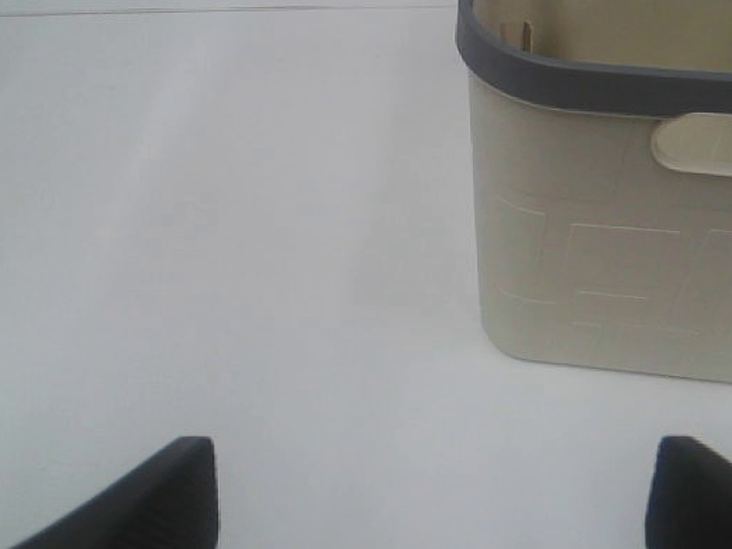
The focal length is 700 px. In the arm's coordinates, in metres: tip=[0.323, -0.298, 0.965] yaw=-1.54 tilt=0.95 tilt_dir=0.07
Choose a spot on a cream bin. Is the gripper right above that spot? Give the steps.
Cream bin: at (658, 272)
Spot straight below the gripper: below the image
Gap right in the image ≈ 0.101 m
Gap up in the image ≈ 0.152 m
Image right, in the arm's axes = (cos(yaw), sin(yaw)) = (cos(-1.54), sin(-1.54)) = (0.031, -1.000)
Image up, in the arm's axes = (-sin(yaw), cos(yaw)) = (1.000, 0.031)
Move = gap right * image right + gap up * image up = 0.101 * (0.031, -1.000) + 0.152 * (1.000, 0.031) = (0.155, -0.096) m
Target = tip + move = (0.323, -0.298) + (0.155, -0.096) = (0.478, -0.394) m
Distance to move = sqrt(0.155^2 + (-0.096)^2) = 0.182 m
Lined up (within 0.02 m)? 0.182 >= 0.02, so no
